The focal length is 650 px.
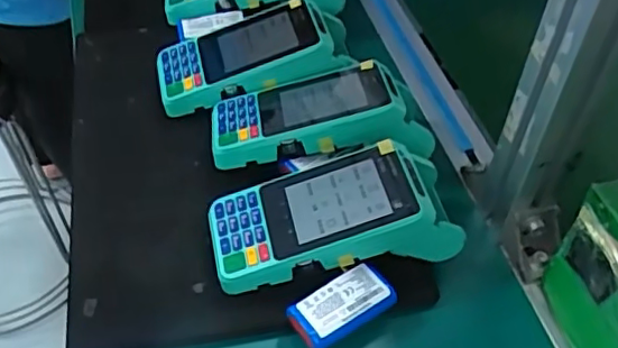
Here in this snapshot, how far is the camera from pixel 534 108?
1.327 ft

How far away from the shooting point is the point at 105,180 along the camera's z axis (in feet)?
1.652

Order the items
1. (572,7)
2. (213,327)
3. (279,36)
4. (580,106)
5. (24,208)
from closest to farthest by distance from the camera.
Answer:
(572,7), (580,106), (213,327), (279,36), (24,208)

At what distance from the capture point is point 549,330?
45.0 centimetres

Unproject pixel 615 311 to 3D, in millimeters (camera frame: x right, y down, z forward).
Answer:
(182, 82, 383)

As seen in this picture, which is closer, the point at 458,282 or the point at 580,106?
the point at 580,106

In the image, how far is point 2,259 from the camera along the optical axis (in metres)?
1.392

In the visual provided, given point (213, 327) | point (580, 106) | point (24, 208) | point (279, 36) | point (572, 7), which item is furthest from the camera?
point (24, 208)

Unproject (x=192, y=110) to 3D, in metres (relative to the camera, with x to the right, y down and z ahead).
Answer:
(-0.096, -0.052, 0.545)

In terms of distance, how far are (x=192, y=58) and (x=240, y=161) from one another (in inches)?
4.76

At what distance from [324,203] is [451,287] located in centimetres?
11.3

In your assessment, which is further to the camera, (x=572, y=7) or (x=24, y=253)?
(x=24, y=253)

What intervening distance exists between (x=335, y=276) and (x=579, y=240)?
15.6 cm

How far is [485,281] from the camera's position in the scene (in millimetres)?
473

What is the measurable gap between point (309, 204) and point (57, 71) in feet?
2.227

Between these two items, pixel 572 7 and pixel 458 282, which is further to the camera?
pixel 458 282

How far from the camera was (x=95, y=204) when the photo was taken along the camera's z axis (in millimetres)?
493

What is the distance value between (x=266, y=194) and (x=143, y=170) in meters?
0.109

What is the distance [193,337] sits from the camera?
1.403ft

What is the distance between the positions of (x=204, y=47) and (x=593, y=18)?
333 millimetres

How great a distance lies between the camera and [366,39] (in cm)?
58.9

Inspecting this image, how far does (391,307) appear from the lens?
0.448m

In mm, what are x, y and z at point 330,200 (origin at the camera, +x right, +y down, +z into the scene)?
(15, 18, 444)
